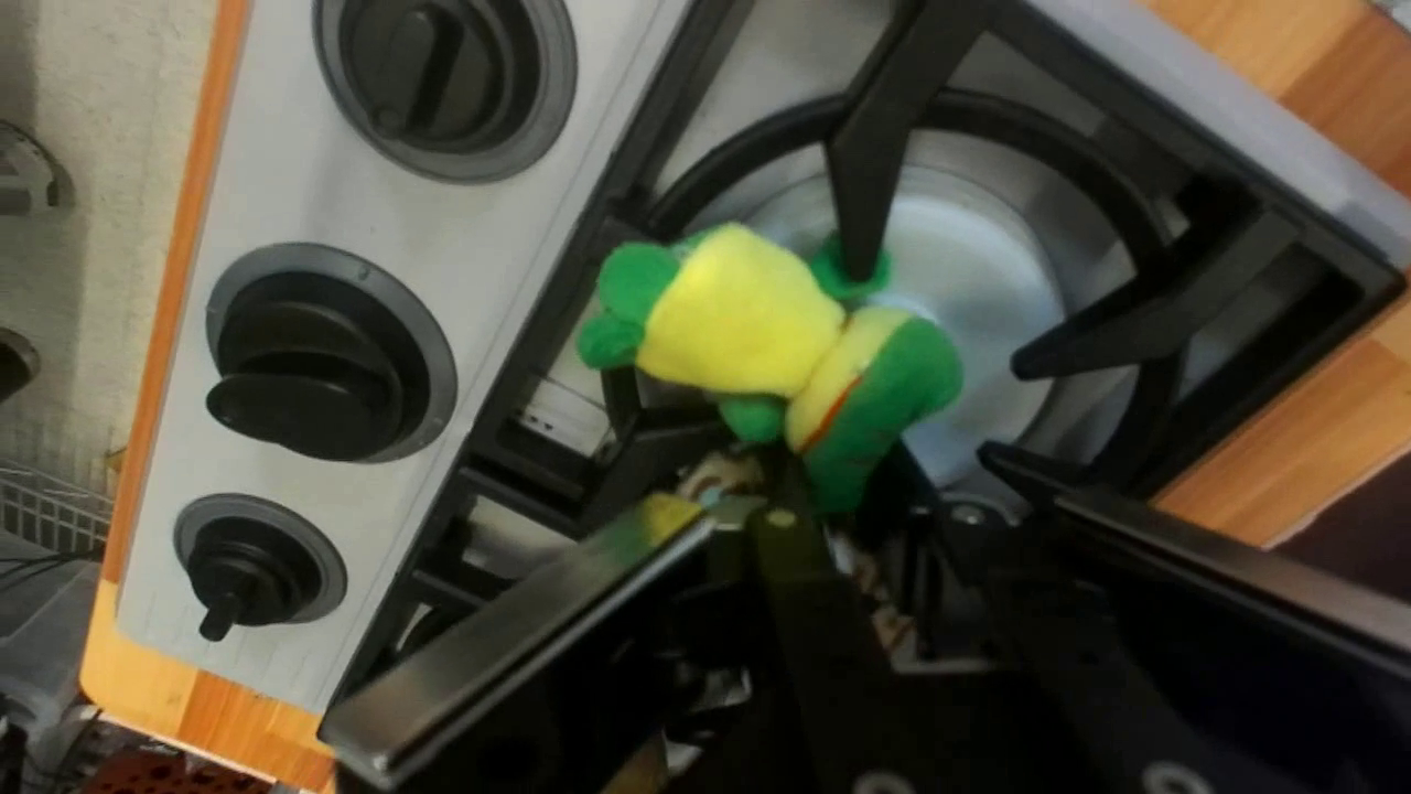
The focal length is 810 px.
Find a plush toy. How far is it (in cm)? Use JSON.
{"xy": [728, 318], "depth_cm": 13.5}
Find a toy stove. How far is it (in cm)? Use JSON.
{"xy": [1149, 246], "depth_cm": 14.3}
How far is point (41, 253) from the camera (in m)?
0.877
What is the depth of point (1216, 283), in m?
0.138
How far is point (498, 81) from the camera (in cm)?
14.5
